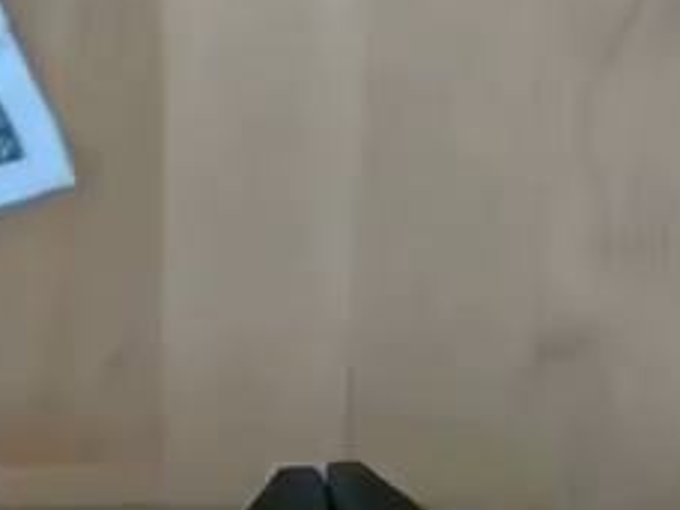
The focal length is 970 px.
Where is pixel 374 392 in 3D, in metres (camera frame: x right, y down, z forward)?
(0.008, 0.035, 0.246)

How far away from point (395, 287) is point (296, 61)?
0.194ft

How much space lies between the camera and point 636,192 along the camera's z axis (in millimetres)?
246

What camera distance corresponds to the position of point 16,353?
0.753ft

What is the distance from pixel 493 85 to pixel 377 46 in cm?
2.9

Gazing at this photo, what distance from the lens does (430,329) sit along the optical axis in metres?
0.24

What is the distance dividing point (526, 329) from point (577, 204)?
0.108 feet

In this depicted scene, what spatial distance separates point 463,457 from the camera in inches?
9.95

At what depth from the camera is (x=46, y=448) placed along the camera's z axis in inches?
9.26

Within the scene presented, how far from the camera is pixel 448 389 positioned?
9.78 inches

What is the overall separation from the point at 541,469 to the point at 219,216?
107 millimetres

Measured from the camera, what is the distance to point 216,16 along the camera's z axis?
0.22 metres

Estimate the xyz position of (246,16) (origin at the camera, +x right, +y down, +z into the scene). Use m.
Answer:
(-0.022, -0.054, 0.223)

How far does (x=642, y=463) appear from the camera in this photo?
0.26m

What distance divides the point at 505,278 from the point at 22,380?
0.12 m

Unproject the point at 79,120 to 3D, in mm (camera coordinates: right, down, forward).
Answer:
(-61, -31, 221)

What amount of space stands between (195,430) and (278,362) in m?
0.03

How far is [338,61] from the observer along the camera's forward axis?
0.23 m
